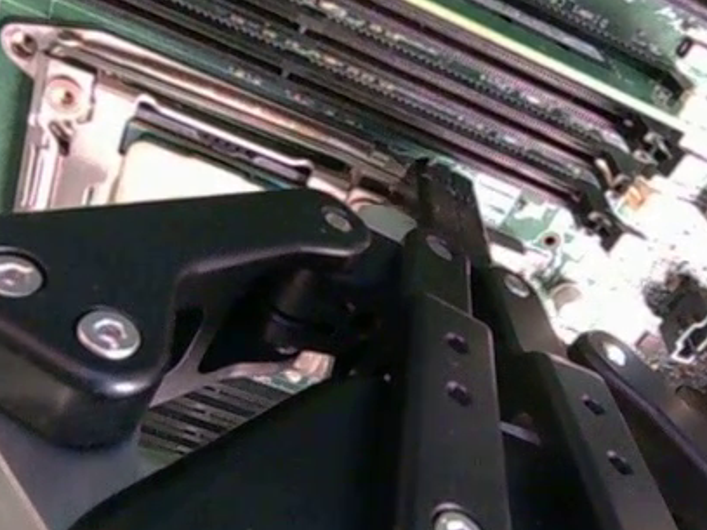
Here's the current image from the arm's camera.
Please report the distance between the lens and the spot at pixel (330, 18). Round it.
5 inches.
How far does the spot at pixel (502, 516) sit from the spot at pixel (49, 282)? Round it.
2 inches.
please estimate depth for the spot at pixel (582, 119)
Round it.
6 inches.
Where along the depth axis is the spot at pixel (127, 471), counting from the camera? Round it.
3 inches.
Tell me how far into the scene the spot at pixel (664, 26) sits, measured from the camera. Round it.
5 inches.
